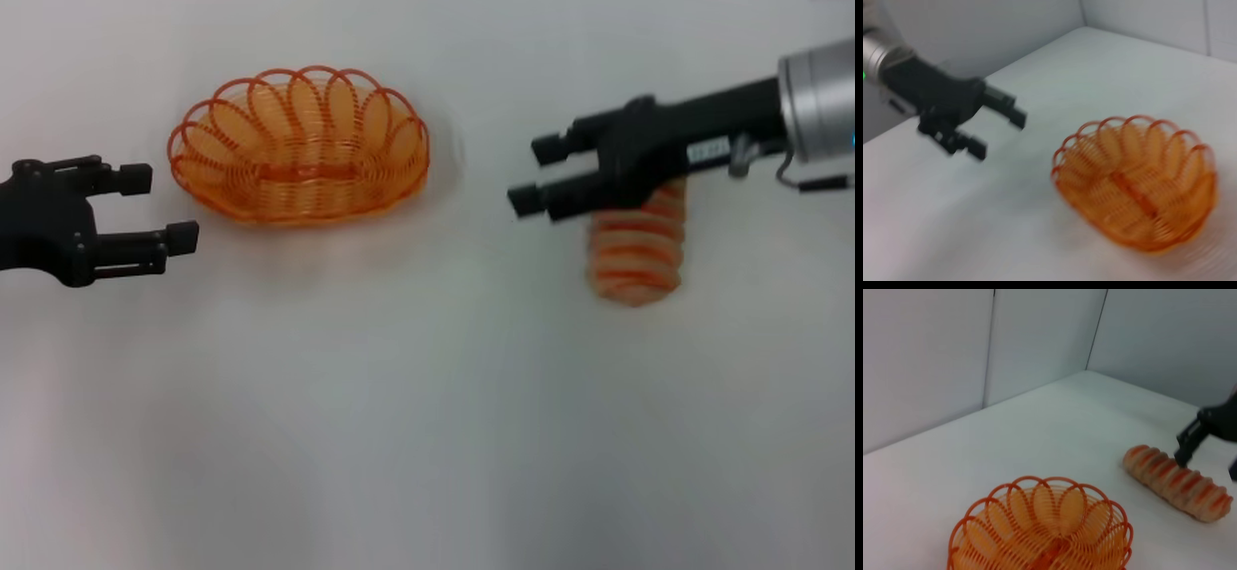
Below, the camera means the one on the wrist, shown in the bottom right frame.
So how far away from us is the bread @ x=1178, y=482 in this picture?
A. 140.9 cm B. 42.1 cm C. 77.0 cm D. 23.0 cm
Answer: B
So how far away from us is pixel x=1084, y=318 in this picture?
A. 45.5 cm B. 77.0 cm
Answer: B
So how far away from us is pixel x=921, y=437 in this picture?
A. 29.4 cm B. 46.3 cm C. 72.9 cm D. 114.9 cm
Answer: B
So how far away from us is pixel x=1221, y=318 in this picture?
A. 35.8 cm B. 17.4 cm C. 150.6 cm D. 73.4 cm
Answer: D
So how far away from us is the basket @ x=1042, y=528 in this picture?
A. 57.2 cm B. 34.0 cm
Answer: B
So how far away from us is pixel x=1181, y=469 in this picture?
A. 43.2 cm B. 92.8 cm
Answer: A
